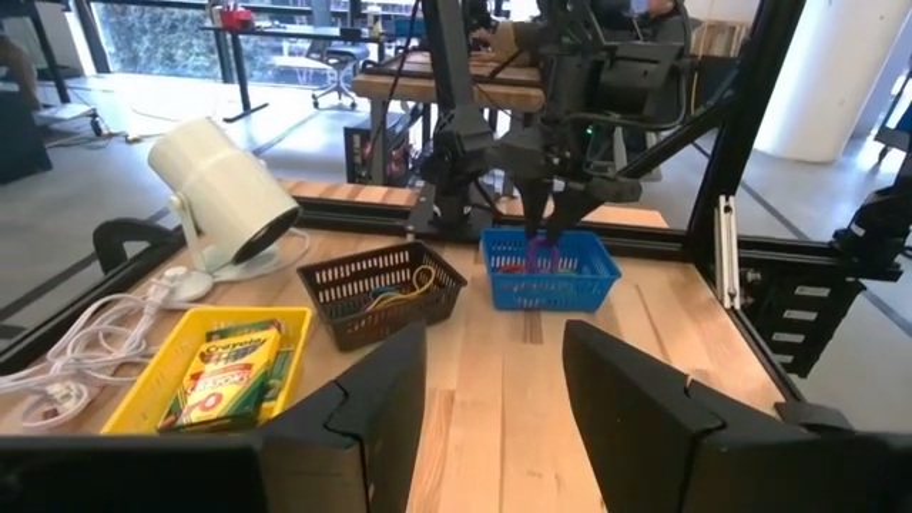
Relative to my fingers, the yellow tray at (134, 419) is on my left.
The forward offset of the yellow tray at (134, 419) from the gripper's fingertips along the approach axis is 0.177 m.
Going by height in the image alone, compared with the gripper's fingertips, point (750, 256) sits higher.
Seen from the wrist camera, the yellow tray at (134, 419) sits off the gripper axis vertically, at 0.168 m down.
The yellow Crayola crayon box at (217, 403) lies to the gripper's left.
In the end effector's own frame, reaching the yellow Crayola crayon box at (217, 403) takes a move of 0.194 m left, 0.165 m down and 0.193 m forward.
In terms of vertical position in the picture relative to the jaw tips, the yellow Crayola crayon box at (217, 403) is further down.
